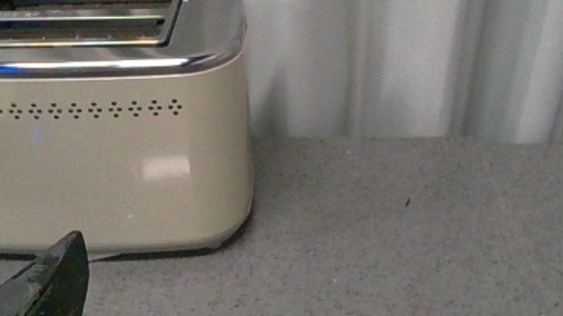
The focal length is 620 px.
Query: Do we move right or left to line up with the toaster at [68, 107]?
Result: left
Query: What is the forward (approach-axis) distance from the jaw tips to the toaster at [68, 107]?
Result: 10.9 inches
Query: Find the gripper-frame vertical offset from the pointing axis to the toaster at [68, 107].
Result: down 5.2 inches
